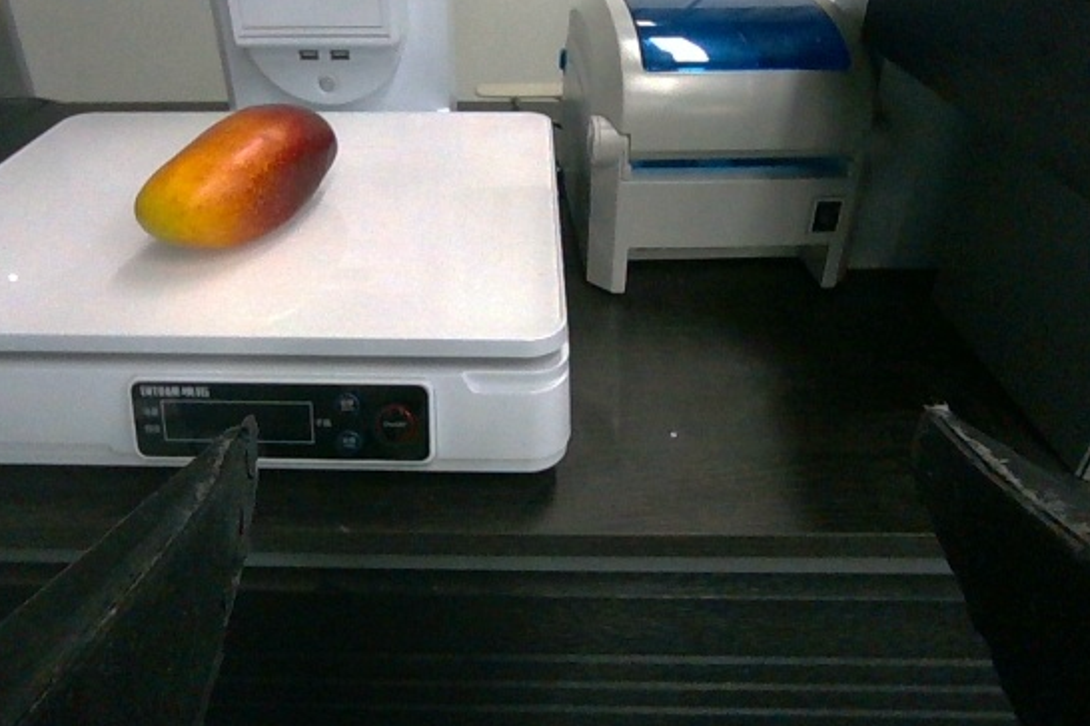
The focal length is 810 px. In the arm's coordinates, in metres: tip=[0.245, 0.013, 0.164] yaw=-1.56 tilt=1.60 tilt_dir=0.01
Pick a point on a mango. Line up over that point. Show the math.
Mango: pixel (238, 174)
Where the gripper would land: below the picture
Offset right in the picture ≈ -0.142 m
Offset up in the picture ≈ 0.279 m
Picture right, in the arm's axes = (cos(yaw), sin(yaw)) = (cos(-1.56), sin(-1.56)) = (0.011, -1.000)
Picture up, in the arm's axes = (-sin(yaw), cos(yaw)) = (1.000, 0.011)
Move = offset right * picture right + offset up * picture up = -0.142 * (0.011, -1.000) + 0.279 * (1.000, 0.011) = (0.277, 0.145) m
Goal = tip + move = (0.245, 0.013) + (0.277, 0.145) = (0.522, 0.158) m
Distance to move = sqrt(0.277^2 + 0.145^2) = 0.313 m
Lined up before moving (within 0.02 m)? 0.313 >= 0.02, so no
